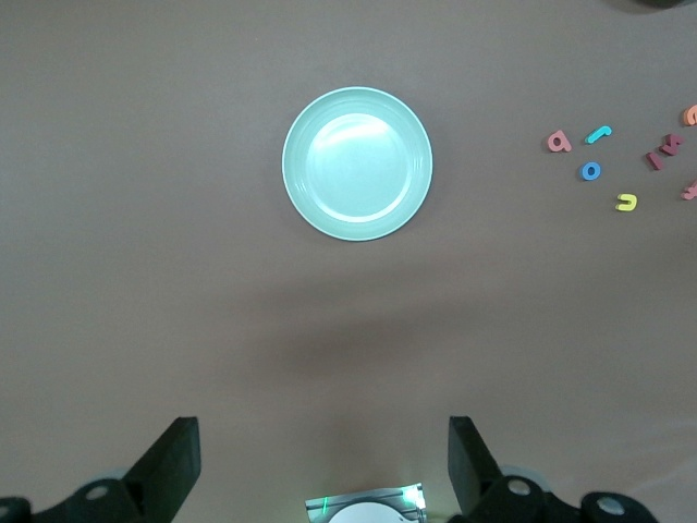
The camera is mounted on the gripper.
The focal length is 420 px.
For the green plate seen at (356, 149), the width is 19.7 centimetres.
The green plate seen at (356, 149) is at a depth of 57.1 centimetres.
